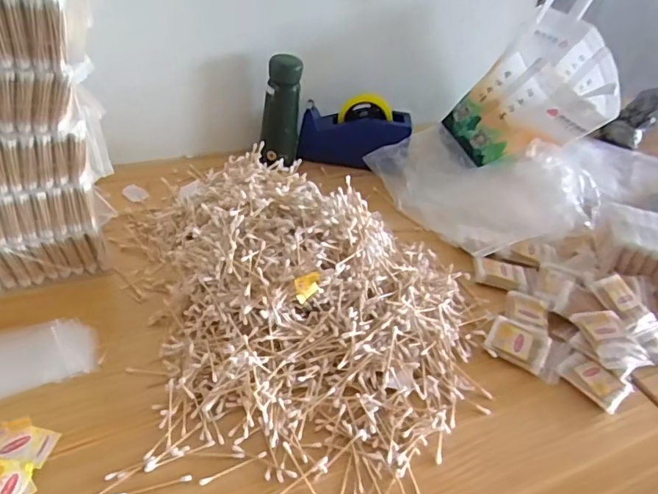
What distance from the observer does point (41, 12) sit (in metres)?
0.463

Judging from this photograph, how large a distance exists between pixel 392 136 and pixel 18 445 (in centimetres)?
73.9

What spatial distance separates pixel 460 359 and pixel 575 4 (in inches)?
27.91

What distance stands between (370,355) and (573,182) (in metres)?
0.527

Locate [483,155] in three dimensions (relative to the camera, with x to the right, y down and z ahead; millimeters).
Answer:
(288, -171, 1006)

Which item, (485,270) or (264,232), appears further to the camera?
(485,270)

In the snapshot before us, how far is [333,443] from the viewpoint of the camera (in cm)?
56.4

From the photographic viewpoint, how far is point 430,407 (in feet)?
2.013

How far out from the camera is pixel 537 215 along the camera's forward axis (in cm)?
91.5

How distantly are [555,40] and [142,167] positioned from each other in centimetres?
79.2

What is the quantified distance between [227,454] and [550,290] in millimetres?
505

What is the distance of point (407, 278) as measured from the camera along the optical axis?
2.376ft

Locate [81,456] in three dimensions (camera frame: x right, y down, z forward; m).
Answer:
(-0.247, 0.209, 0.516)

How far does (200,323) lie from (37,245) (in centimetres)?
22.5

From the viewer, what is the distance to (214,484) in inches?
20.20

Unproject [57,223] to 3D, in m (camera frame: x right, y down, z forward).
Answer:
(-0.332, -0.028, 0.630)

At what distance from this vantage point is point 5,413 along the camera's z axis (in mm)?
528

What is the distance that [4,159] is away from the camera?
545 mm

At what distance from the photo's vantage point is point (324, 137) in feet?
3.203

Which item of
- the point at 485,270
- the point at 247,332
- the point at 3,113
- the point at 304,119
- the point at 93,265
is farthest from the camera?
the point at 304,119

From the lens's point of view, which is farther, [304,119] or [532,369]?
[304,119]

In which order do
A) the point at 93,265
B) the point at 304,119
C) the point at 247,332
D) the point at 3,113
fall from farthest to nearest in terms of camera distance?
the point at 304,119
the point at 93,265
the point at 247,332
the point at 3,113
